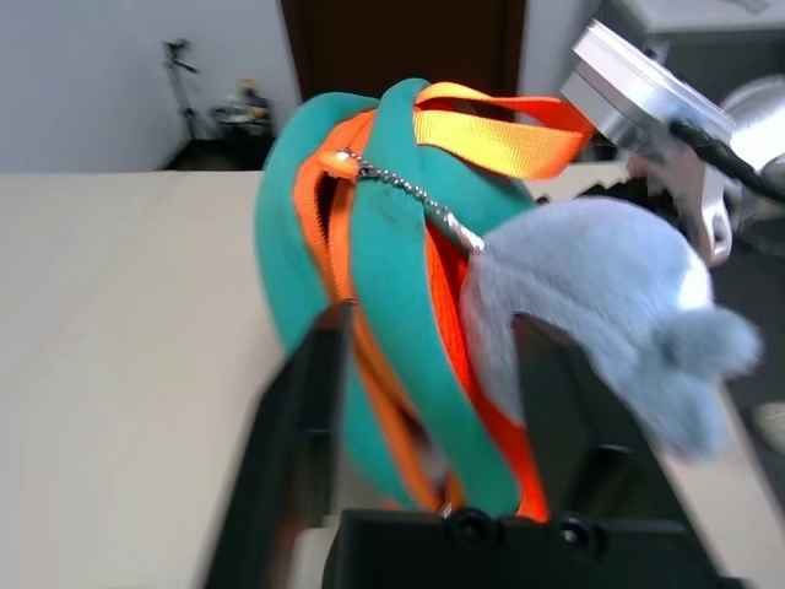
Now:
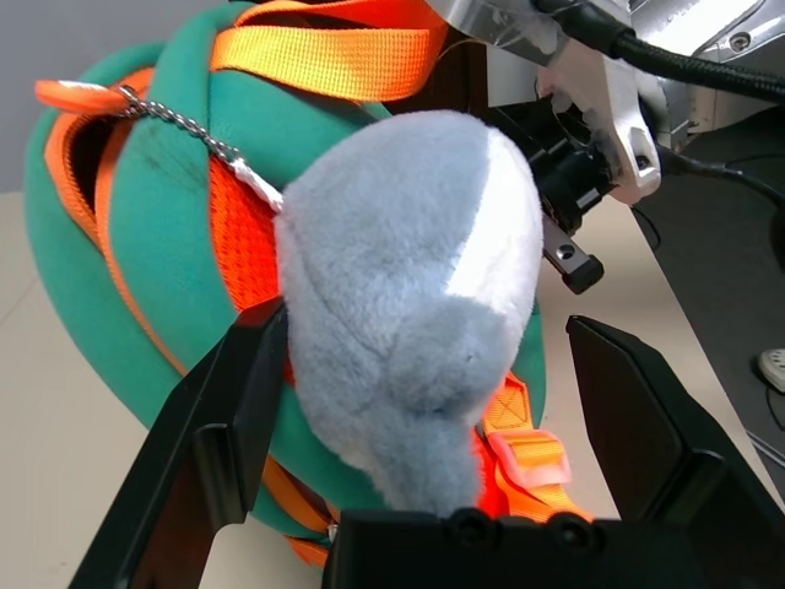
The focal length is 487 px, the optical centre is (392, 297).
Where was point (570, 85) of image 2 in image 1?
[672, 177]
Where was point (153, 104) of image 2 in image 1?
[387, 173]
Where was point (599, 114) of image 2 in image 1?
[688, 201]
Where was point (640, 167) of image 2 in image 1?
[715, 245]
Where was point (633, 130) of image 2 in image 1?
[716, 217]
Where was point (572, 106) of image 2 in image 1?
[664, 191]
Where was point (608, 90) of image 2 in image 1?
[703, 186]
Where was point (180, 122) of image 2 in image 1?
[408, 188]
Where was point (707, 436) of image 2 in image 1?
on the gripper
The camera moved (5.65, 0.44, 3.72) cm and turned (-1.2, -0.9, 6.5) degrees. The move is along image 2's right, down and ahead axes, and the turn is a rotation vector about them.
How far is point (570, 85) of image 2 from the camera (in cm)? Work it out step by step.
Same point in image 1: (672, 177)
Lens distortion: small
Without the rotation = (672, 177) rotated by (1.2, 0.9, -6.5) degrees = (668, 133)
Disparity in x = 668 - 570 = 98 px
Pixels from centre = 668 - 392 = 276 px
Depth = (focal length * move right - pixels from centre * move ahead) / disparity = (487 * 5.65 - 276 * 3.72) / 98 = (2751.55 - 1026.72) / 98 = 1724.83 / 98 = 17.6 cm
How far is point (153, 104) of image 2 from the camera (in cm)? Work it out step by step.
Same point in image 1: (387, 173)
Lens distortion: small
Without the rotation = (387, 173) rotated by (1.2, 0.9, -6.5) degrees = (380, 163)
Disparity in x = 380 - 153 = 227 px
Pixels from centre = 380 - 392 = -12 px
Depth = (focal length * move right - pixels from centre * move ahead) / disparity = (487 * 5.65 - (-12) * 3.72) / 227 = (2751.55 - (-44.64)) / 227 = 2796.19 / 227 = 12.3 cm
